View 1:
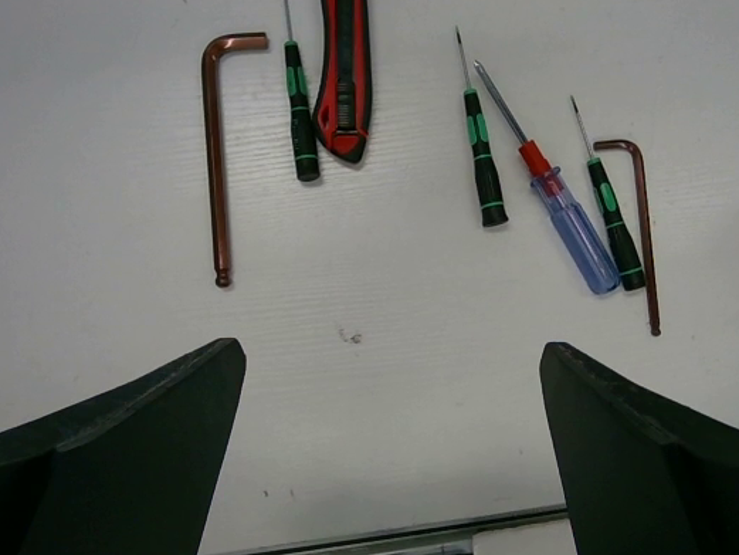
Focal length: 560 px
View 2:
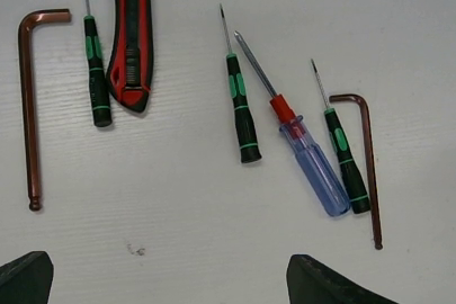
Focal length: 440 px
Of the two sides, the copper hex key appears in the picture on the left.
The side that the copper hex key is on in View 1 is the left.
